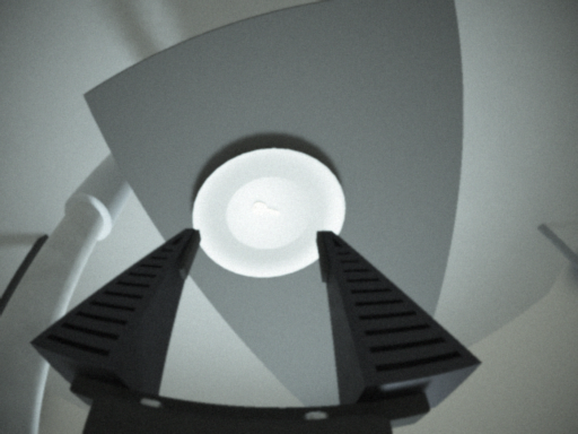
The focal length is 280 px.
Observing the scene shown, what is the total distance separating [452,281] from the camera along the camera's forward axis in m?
2.220

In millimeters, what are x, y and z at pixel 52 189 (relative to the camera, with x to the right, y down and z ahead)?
(-1271, -149, 1093)

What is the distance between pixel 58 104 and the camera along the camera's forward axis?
881 mm

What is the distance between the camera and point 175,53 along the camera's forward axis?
0.905 feet

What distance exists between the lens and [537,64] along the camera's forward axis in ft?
3.672

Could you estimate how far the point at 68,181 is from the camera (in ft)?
3.598

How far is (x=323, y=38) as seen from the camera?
0.975 ft

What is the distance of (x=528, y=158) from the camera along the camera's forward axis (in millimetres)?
1561

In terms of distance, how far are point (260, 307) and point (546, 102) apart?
7.797 feet

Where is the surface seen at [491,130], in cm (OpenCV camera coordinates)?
(129.3, -55.1, 136.7)

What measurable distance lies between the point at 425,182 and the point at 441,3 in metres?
0.309

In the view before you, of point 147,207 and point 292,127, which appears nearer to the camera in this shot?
point 292,127

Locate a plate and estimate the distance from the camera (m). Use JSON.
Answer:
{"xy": [268, 233], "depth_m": 0.450}

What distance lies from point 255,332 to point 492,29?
1.843m

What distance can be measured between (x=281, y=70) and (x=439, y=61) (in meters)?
0.245

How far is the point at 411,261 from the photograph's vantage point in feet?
1.879

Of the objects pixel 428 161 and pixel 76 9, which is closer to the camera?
pixel 428 161
